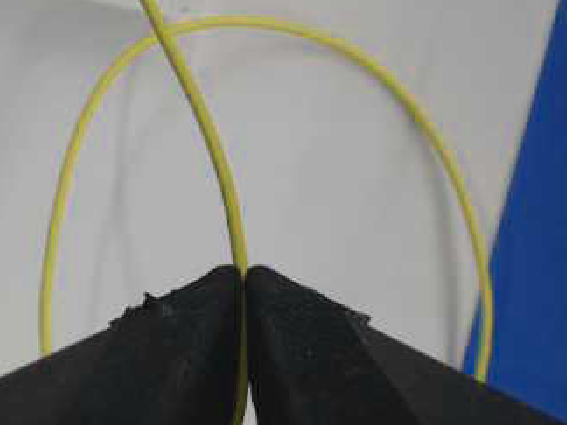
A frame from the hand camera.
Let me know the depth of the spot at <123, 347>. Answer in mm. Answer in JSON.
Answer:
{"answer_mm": 106}
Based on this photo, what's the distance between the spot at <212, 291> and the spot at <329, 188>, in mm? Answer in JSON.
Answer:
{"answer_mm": 139}
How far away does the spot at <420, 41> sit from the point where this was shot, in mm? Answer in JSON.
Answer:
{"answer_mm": 276}
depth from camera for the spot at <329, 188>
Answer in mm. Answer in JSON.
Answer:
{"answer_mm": 278}
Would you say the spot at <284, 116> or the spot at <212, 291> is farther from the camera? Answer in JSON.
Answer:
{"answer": "spot at <284, 116>"}
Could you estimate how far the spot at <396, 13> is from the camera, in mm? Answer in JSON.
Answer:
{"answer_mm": 275}
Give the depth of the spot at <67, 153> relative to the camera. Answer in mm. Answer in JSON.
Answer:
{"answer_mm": 262}
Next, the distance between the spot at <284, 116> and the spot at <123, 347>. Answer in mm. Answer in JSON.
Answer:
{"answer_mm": 173}
